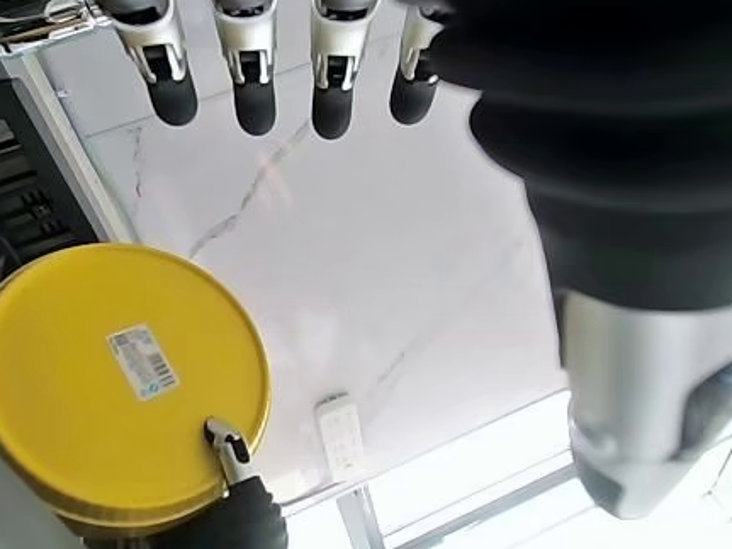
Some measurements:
Question: Give the 3D distance separating the surface at (282, 294) and the surface at (231, 509). Give it in cm.
Answer: 49.6 centimeters

Question: Give the 3D distance separating the surface at (367, 162) and the surface at (352, 138). Give it in cm.
Answer: 4.3 centimeters

Question: Give the 3D distance separating the surface at (202, 79) and the surface at (544, 135). Give it in cm.
Answer: 60.0 centimeters

Question: At what distance from the camera does the surface at (544, 135) appear, in cm?
Answer: 6.5 centimeters

Question: Which lies at the greater depth: the surface at (282, 294) or the surface at (202, 79)?
Answer: the surface at (282, 294)

